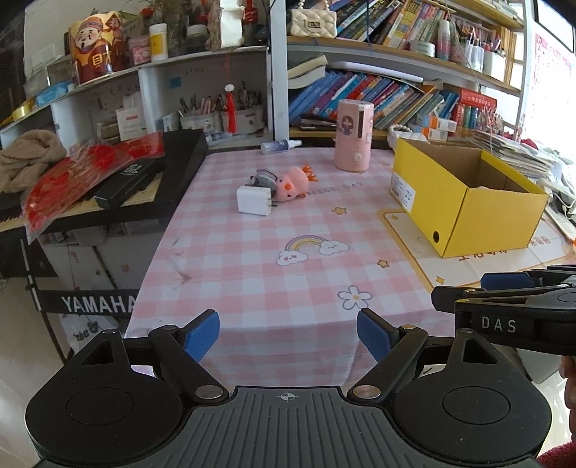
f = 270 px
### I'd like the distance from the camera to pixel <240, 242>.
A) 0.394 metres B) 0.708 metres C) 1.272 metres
A

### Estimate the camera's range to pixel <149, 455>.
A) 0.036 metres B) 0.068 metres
A

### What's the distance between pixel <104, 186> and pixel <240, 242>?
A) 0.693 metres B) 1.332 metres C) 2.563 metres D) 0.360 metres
D

